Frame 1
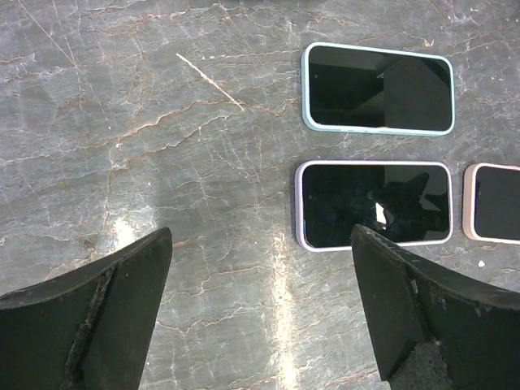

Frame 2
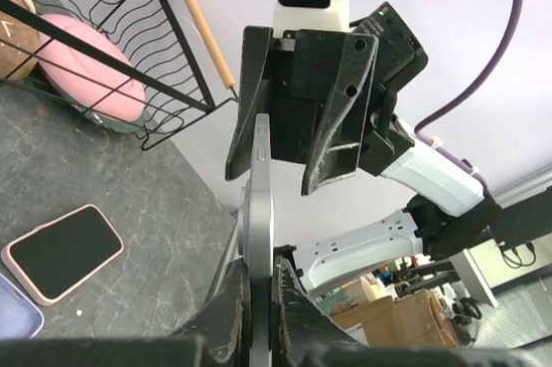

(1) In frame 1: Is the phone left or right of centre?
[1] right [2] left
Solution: [1] right
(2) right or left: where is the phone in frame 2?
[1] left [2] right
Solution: [1] left
